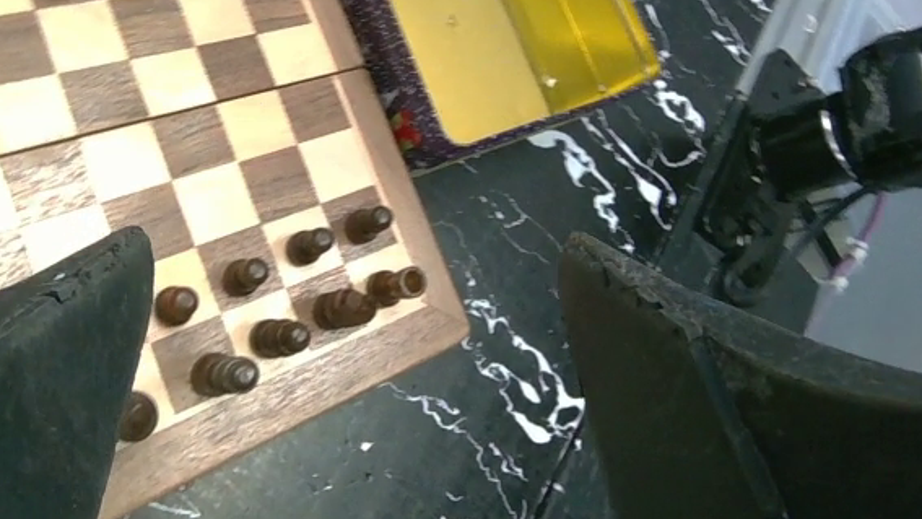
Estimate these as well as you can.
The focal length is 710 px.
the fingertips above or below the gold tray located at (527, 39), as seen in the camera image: below
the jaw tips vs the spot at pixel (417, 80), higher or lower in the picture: lower
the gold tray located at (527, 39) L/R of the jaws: right
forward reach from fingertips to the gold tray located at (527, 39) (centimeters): 26.0
